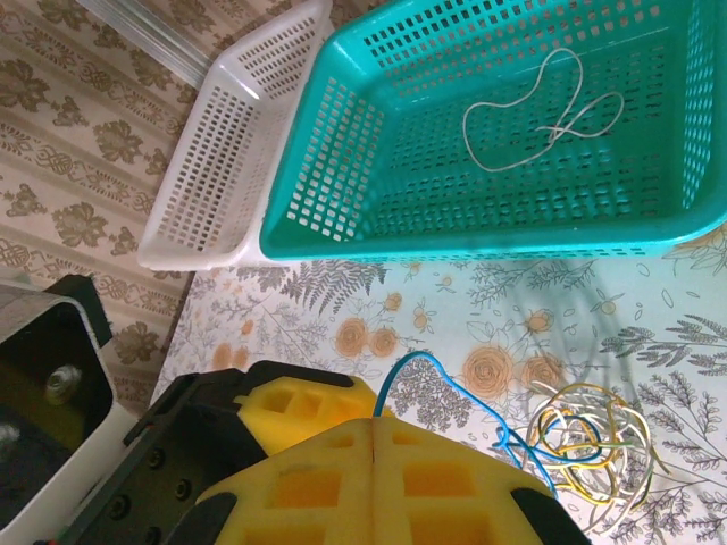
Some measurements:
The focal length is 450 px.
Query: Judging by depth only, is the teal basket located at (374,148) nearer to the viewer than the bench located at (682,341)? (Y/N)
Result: N
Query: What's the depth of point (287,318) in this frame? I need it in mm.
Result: It's 512 millimeters away.
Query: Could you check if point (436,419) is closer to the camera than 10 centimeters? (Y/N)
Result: N
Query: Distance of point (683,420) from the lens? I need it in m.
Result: It's roughly 0.256 meters from the lens.
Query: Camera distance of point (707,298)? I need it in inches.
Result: It's about 10.6 inches away.
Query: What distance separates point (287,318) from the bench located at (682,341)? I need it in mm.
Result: About 374 millimeters, straight-line.
